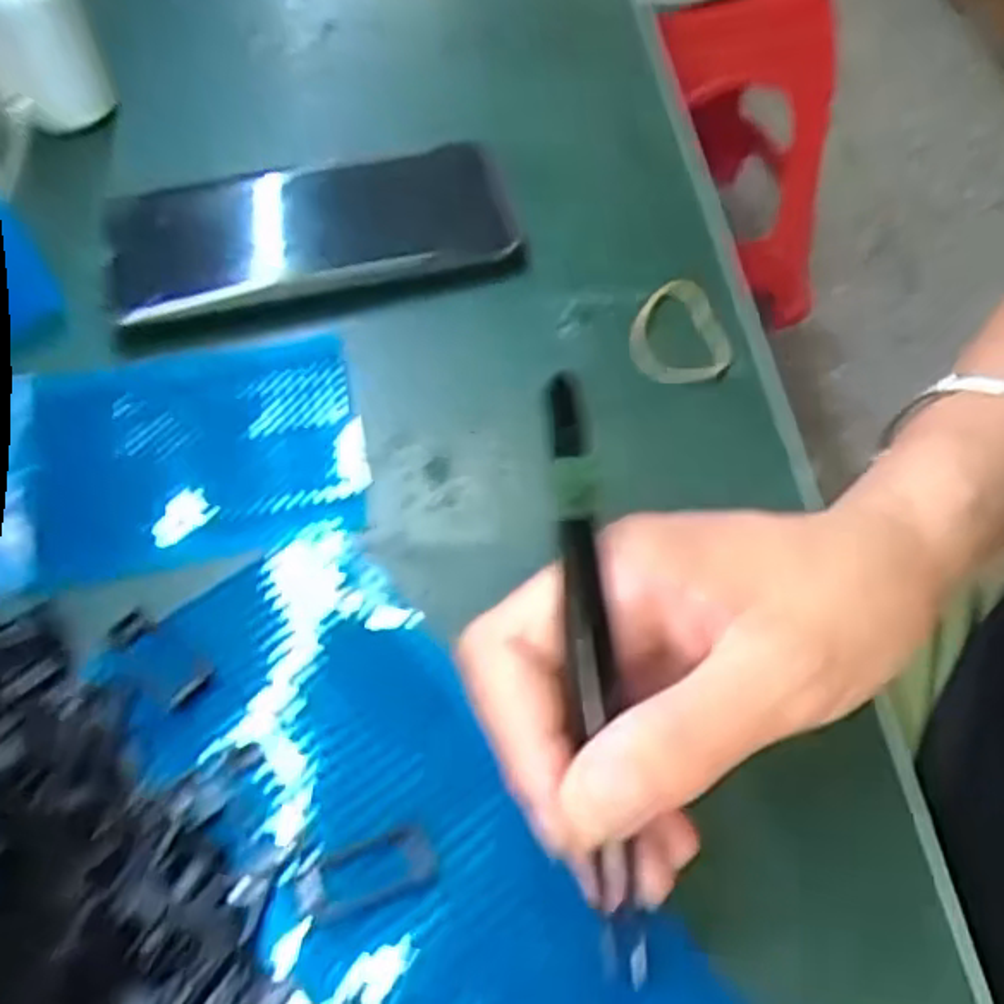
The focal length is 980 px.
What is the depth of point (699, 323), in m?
0.366
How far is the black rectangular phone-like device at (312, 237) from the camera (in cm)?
38.2
